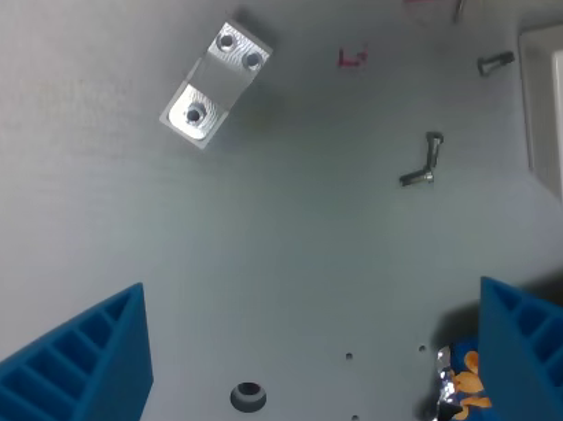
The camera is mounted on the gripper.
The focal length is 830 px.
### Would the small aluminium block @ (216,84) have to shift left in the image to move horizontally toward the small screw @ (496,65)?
No.

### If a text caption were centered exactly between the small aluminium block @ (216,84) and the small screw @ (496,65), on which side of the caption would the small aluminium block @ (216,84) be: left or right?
Left.

